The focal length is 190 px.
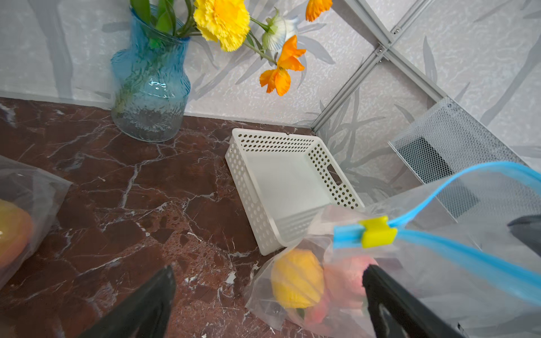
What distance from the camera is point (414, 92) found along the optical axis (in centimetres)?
63.9

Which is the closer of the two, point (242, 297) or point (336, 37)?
point (242, 297)

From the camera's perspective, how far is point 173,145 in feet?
1.34

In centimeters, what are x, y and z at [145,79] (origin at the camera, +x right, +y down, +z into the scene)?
(-20.0, -13.3, 30.5)

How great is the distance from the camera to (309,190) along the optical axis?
57.4 centimetres

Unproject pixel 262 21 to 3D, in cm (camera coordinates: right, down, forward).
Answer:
(-1.5, -31.2, 43.1)

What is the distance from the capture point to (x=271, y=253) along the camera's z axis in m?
0.39

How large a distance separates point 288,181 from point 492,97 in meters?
0.60

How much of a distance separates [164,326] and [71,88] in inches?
18.57

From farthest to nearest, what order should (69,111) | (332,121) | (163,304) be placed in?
1. (332,121)
2. (69,111)
3. (163,304)

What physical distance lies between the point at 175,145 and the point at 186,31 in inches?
8.21

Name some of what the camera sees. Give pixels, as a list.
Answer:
- blue zipper strip [469,260]
- yellow slider [377,235]

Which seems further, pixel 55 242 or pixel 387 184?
pixel 387 184

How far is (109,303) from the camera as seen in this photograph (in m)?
0.23

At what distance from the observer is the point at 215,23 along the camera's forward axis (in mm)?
208

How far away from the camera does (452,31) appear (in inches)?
22.35

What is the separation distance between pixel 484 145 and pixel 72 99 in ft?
3.18

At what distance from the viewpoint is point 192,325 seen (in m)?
0.26
